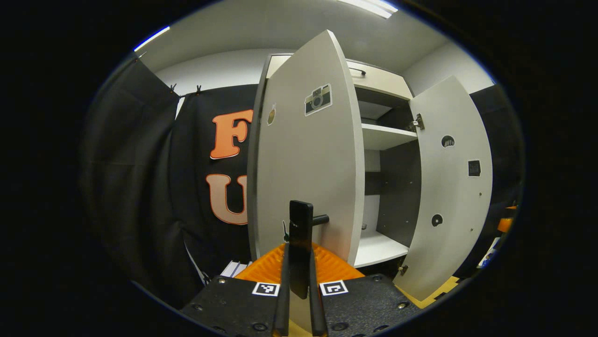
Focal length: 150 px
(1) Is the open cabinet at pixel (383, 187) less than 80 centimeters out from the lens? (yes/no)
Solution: yes
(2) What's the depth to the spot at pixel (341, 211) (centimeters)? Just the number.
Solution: 13.0
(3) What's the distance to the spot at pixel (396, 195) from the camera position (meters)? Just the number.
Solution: 0.466
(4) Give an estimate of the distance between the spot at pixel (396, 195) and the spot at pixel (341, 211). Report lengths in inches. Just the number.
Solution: 18.7
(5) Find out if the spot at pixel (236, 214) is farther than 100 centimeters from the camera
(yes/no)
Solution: no
